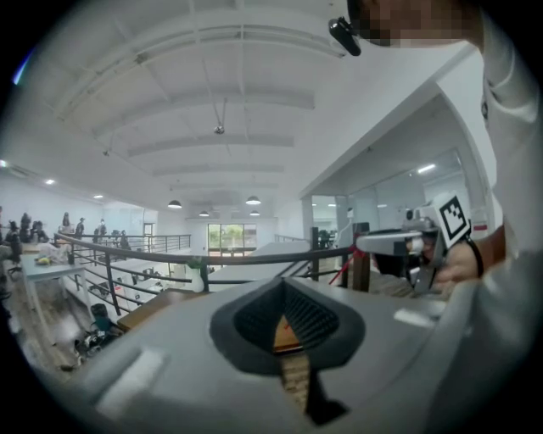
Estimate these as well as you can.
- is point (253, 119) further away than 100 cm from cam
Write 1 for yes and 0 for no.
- 1
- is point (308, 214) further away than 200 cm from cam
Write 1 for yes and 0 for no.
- 1
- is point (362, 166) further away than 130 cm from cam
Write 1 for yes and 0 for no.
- 1
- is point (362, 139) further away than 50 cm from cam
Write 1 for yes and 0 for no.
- 1
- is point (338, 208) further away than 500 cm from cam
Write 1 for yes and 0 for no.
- 0
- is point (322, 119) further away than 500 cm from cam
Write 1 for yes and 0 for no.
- 0
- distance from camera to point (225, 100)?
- 182 cm.
